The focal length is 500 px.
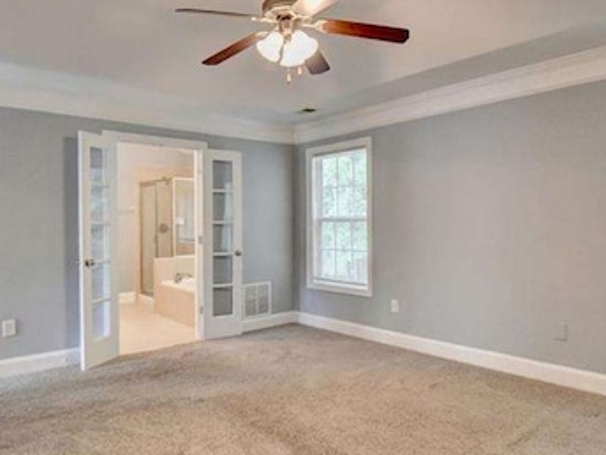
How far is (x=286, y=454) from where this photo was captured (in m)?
2.70

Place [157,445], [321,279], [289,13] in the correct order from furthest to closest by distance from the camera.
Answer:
[321,279], [157,445], [289,13]

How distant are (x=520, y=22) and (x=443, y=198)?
181 cm

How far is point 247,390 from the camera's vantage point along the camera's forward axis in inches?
145

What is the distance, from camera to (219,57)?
8.50ft

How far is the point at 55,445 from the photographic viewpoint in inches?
109

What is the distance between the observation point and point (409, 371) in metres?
4.15

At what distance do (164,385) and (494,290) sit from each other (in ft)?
9.12

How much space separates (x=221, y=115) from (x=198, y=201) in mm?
968

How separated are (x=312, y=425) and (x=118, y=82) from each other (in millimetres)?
3045

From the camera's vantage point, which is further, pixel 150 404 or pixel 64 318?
pixel 64 318

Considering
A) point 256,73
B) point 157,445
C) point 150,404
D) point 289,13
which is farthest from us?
point 256,73

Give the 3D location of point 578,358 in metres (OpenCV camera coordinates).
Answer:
(2.03, 0.96, 3.76)

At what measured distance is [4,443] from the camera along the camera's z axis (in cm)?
280

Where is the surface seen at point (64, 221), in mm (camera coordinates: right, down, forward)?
(-2144, -60, 4404)

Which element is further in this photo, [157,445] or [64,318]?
[64,318]

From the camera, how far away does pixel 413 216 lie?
191 inches

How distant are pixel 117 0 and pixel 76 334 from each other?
9.70ft

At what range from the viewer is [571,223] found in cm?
378

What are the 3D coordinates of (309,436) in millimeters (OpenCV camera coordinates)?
(31, 1200, 2919)

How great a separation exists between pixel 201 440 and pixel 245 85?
290cm

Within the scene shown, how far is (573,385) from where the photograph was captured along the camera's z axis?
377 centimetres

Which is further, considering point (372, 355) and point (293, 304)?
point (293, 304)
